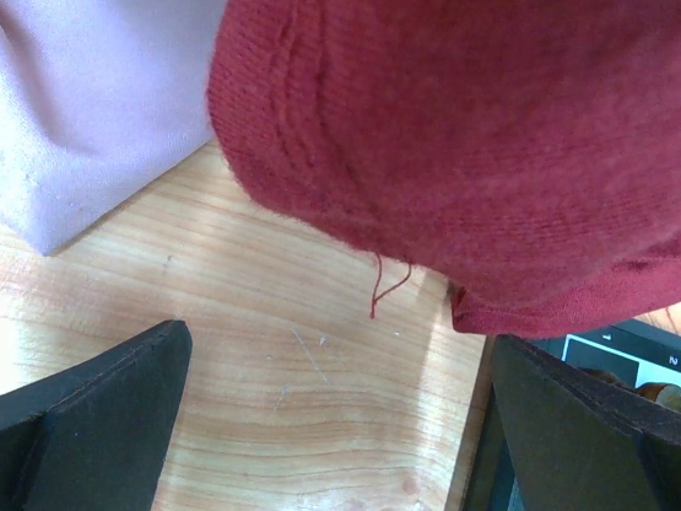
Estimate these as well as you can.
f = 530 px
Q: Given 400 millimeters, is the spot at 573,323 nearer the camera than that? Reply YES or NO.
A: YES.
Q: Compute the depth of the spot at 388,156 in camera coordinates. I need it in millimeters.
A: The camera is 40 millimeters from the spot at 388,156.
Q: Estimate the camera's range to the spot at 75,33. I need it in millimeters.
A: Looks like 141 millimeters.
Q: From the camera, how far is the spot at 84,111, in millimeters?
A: 137 millimeters, roughly.
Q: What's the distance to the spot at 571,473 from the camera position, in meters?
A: Maybe 0.094 meters.
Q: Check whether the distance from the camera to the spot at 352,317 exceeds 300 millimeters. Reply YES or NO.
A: NO.
